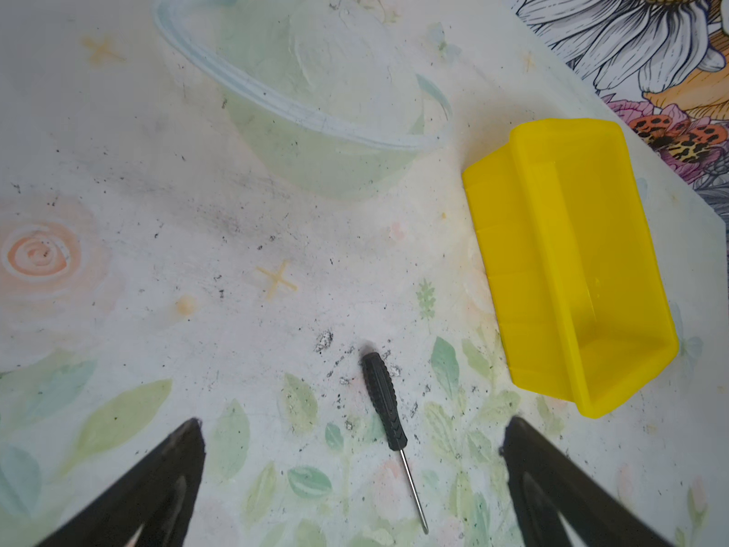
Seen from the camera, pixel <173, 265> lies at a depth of 0.204 m.
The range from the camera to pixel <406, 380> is 0.273 m.
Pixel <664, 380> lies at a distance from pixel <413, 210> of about 0.467 m.
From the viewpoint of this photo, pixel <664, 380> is 0.461 m away.
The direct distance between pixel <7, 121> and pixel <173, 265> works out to 0.119 m.
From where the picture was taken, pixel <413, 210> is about 0.297 m away.
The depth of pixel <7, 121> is 0.174 m.
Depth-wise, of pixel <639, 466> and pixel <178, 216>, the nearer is pixel <178, 216>.
